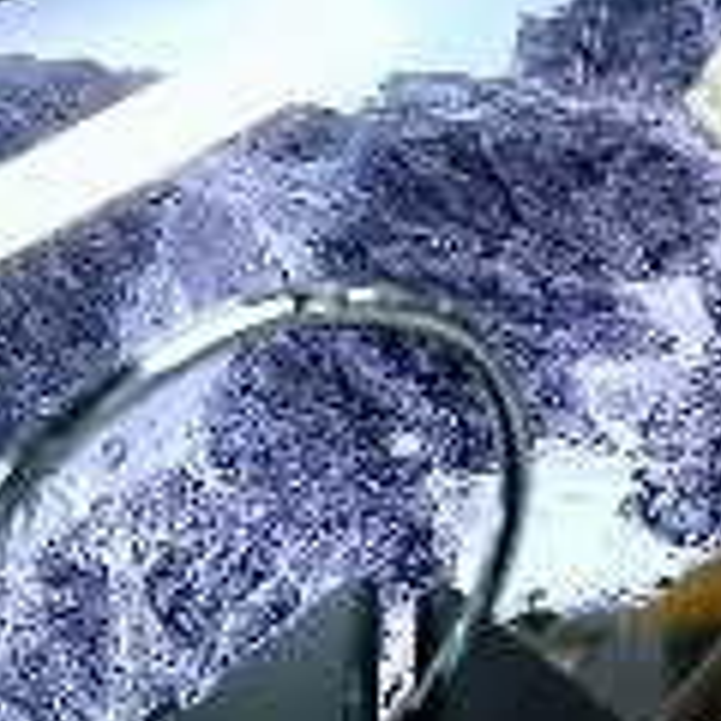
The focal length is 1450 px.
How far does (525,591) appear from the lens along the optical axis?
0.568 meters

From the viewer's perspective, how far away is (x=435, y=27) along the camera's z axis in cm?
76.5

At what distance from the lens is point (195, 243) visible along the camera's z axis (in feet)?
2.206

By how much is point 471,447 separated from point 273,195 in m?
0.168

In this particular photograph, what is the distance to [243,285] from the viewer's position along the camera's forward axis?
658mm

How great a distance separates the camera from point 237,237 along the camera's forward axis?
2.213ft

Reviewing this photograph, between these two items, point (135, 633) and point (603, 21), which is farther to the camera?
point (603, 21)

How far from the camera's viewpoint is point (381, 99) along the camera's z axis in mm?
731

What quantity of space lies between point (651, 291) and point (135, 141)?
261 millimetres

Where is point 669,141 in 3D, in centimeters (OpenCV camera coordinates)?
(15.2, -10.8, 71.5)

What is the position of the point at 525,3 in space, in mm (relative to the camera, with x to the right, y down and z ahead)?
(88, -191, 777)

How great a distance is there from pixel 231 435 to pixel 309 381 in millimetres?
43

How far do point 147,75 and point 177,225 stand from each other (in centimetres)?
10.6

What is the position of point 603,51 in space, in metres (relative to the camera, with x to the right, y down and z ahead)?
(0.126, -0.161, 0.754)

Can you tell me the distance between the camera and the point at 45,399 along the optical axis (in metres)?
0.618

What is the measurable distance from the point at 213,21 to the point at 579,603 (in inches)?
14.95

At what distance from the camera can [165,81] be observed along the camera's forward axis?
73.9 centimetres

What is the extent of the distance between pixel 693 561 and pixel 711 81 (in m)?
0.274

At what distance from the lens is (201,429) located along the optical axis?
0.610 m
